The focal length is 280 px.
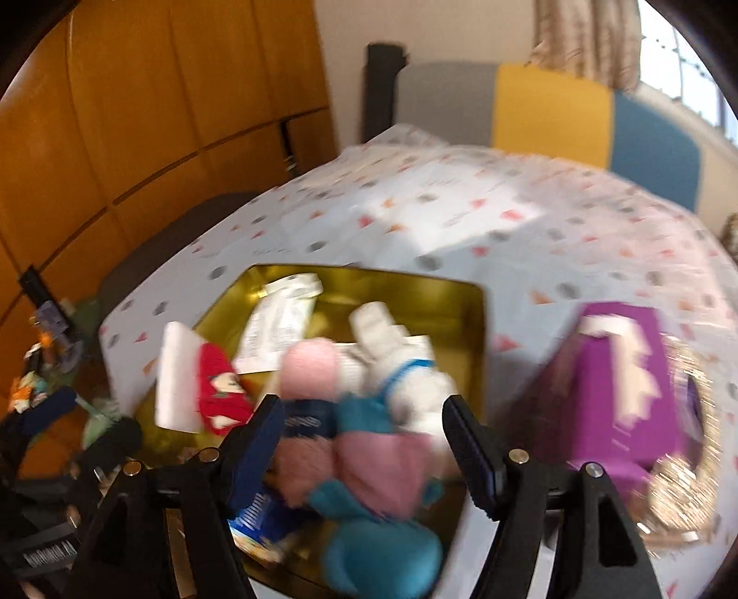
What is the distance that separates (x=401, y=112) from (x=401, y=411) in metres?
1.063

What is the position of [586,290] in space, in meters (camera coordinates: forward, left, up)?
(0.303, -0.314, 0.044)

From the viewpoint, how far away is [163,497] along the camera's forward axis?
2.16 inches

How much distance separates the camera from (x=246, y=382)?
26.7 centimetres

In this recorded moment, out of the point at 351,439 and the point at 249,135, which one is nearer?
the point at 351,439

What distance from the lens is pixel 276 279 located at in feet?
1.133

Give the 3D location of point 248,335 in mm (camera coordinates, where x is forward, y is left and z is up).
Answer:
(283, 120, -14)

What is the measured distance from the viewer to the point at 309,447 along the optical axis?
0.167 meters

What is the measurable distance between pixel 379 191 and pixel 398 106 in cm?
64.5

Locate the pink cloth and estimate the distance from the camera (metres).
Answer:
(307, 373), 0.197 metres

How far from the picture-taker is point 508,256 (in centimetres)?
36.6

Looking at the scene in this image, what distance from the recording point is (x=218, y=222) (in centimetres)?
62.4

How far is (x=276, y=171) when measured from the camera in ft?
3.659

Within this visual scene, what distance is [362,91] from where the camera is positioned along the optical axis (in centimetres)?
104.8

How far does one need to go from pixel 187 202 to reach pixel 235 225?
48.4 cm

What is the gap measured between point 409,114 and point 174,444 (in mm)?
1126
